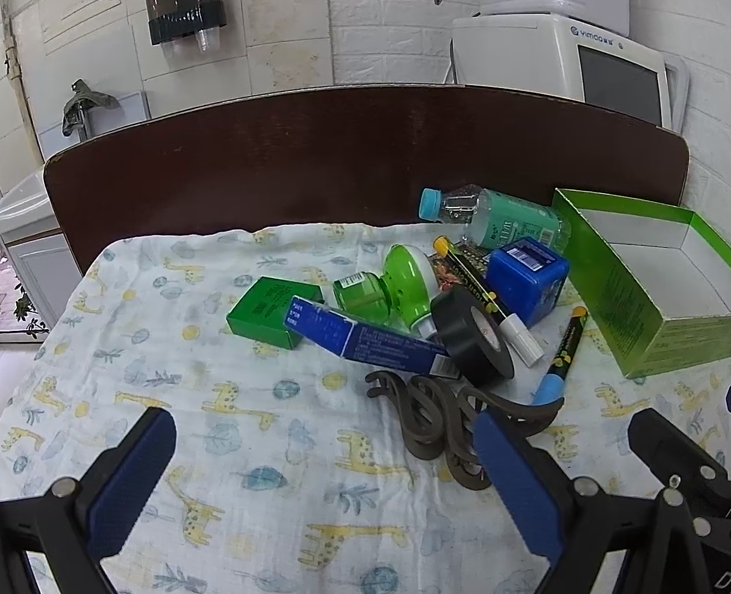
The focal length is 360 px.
(1) Find the depth of the spot at column 546, row 463. Use centimeters.
Solution: around 7.5 centimeters
(2) How far does the camera sit from the spot at column 129, row 261? Use centimeters.
Solution: around 35.1 centimeters
(3) By what amount is the spot at column 493, row 35 deeper than the spot at column 173, row 358? Use centimeters.
Solution: around 17.1 centimeters
(4) What depth would a depth sensor at the camera report for the spot at column 411, row 492? Use centimeters.
Solution: around 17.7 centimeters
(5) How far back from the lens is the spot at column 277, row 49? Use centimeters.
Solution: around 63.7 centimeters
